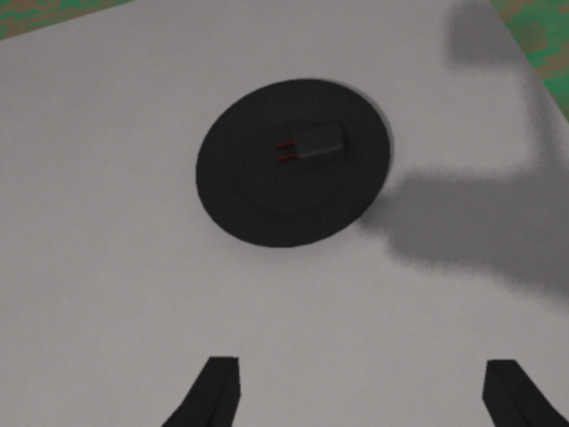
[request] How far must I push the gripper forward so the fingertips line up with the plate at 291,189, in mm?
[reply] Around 218 mm to go.
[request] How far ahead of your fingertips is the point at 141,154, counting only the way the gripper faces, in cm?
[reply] 26.8 cm from the fingertips.
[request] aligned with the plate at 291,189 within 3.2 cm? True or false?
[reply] False.
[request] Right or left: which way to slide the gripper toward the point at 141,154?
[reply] It's left for the point at 141,154.
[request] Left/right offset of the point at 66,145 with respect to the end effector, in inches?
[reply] Looks like 10.4 in to the left.
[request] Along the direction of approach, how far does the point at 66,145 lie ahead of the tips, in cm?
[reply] Close to 28.8 cm.
